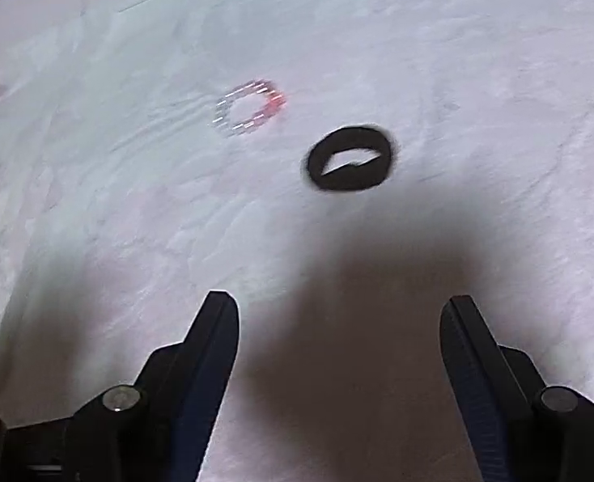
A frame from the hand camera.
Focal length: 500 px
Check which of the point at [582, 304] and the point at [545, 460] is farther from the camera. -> The point at [582, 304] is farther.
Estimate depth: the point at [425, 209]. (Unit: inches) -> Roughly 8.6 inches.
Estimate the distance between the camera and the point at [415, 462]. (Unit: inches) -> Looks like 6.6 inches.
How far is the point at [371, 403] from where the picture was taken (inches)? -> 7.4 inches, roughly.
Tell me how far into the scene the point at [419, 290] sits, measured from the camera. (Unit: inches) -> Around 7.9 inches.
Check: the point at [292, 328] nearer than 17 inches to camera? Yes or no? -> Yes.
